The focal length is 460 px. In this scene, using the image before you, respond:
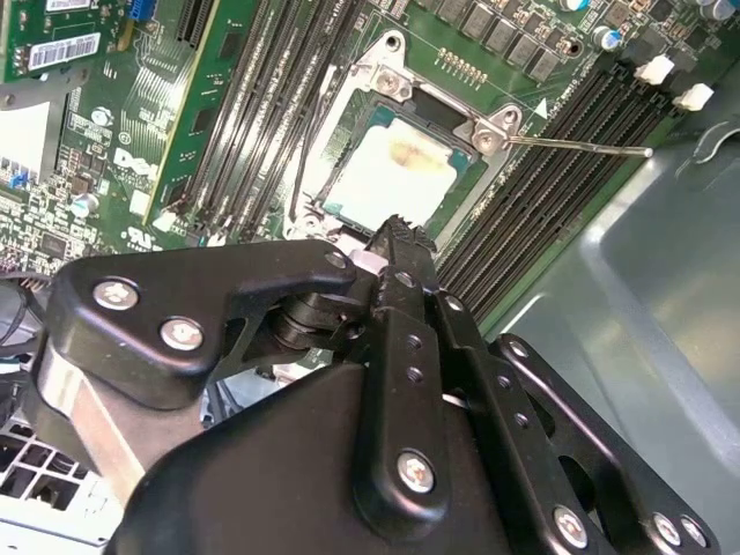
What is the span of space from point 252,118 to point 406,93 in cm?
6.3

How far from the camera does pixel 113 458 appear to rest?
0.203ft

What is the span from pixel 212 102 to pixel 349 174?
0.060m

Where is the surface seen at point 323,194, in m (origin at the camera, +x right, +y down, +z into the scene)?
(-0.020, -0.036, 0.206)

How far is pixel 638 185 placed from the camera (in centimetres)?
20.0

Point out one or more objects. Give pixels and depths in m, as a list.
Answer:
- green circuit board (139, 140): 0.196 m

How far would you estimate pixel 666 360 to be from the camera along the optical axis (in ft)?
0.501

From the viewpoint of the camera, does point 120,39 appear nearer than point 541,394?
No

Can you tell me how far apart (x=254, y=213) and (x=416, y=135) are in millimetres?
82

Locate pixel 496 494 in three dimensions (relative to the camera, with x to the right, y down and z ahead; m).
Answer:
(0.021, 0.036, 0.074)

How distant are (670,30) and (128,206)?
23.6 centimetres

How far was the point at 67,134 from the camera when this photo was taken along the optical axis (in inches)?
7.70

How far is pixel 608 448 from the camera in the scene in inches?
3.81

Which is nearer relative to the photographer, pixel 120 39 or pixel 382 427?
pixel 382 427

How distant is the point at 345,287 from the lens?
0.360ft

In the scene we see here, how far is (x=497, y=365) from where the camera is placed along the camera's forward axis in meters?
0.100

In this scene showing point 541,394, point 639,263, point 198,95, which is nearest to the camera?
point 541,394

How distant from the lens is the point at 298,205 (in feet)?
0.686
